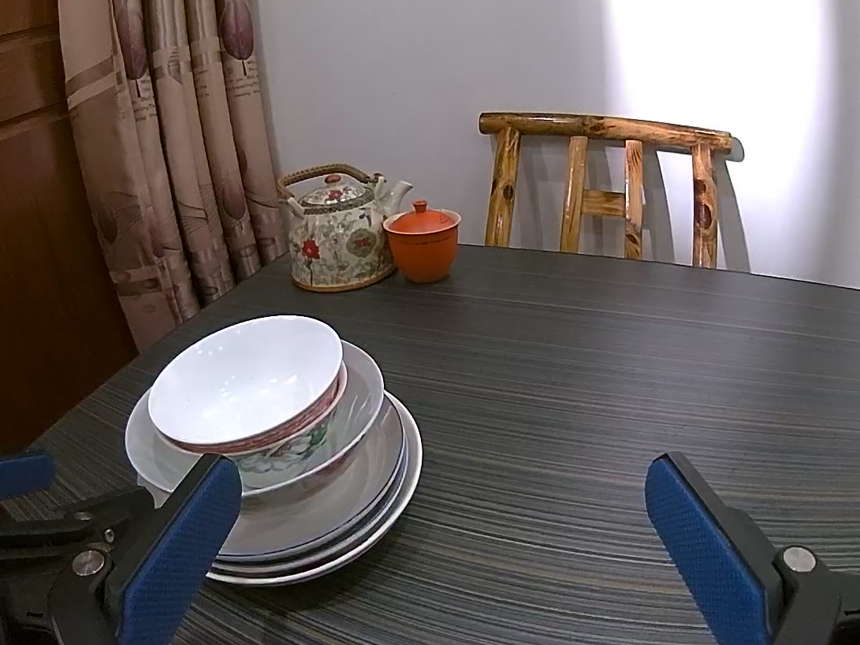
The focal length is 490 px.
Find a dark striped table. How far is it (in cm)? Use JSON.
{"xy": [683, 412], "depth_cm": 33.2}
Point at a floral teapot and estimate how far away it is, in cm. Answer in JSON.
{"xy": [340, 243], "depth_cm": 53.3}
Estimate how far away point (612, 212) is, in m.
0.697
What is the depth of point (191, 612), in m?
0.206
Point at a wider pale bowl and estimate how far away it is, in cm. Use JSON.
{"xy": [360, 404], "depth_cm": 24.2}
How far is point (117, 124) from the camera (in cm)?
66.8
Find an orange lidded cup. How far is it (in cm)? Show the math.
Position in the image: (421, 243)
Edge pixels: (422, 199), (422, 283)
Span in the image = 283 - 199 = 84 px
Actual span ≈ 9.5 cm
Depth = focal length × actual span / span in the image = 490 × 9.5 / 84 = 55.4 cm
